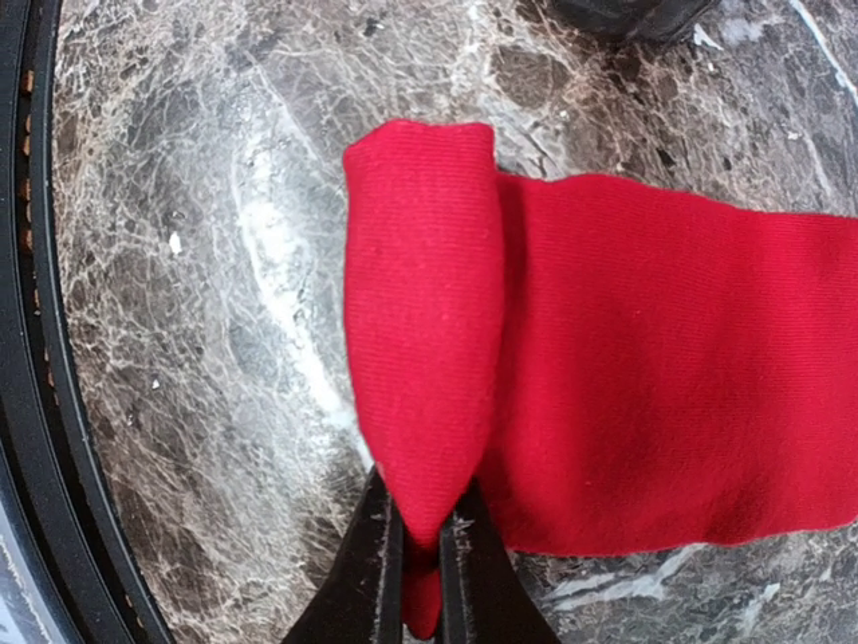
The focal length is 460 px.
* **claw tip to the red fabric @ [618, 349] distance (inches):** 1.8
